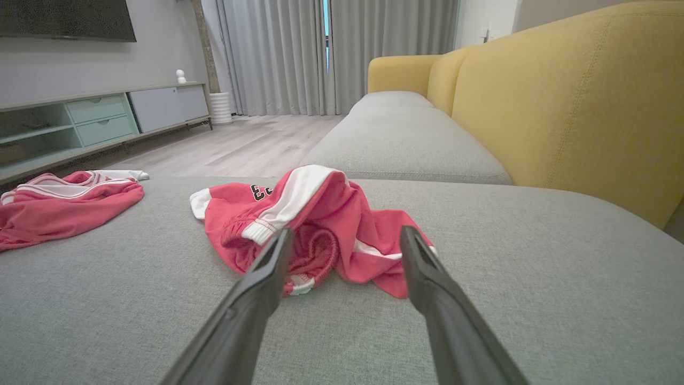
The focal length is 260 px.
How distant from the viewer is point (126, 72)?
7.421ft

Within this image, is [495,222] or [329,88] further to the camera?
[329,88]

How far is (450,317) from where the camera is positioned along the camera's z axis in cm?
6.9

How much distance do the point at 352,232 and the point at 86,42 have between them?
2933 mm

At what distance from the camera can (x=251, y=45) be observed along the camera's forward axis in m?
3.434

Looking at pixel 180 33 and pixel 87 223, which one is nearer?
pixel 87 223

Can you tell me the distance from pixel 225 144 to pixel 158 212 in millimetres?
2198

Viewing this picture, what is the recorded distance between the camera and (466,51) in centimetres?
140.3

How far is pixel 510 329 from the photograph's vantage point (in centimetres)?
20.2

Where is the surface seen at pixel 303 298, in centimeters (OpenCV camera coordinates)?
(-3.4, 7.4, 23.3)

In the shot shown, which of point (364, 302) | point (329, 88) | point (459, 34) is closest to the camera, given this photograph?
point (364, 302)

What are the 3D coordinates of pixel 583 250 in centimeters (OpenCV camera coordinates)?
(26.5, 4.0, 28.1)

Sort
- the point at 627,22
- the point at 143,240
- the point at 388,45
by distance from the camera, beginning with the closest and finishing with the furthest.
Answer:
the point at 143,240 → the point at 627,22 → the point at 388,45

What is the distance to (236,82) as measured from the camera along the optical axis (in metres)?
3.676

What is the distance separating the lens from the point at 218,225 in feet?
0.927

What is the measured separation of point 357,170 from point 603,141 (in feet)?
1.625

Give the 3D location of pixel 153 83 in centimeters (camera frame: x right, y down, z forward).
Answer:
(-186.0, -128.9, 252.3)

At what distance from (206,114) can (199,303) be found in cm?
315.8

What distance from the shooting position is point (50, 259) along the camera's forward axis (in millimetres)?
294

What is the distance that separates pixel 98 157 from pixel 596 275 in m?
2.975

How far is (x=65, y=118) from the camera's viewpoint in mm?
1606

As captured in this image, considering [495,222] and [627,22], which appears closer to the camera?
[495,222]

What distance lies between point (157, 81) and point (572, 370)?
11.314 ft
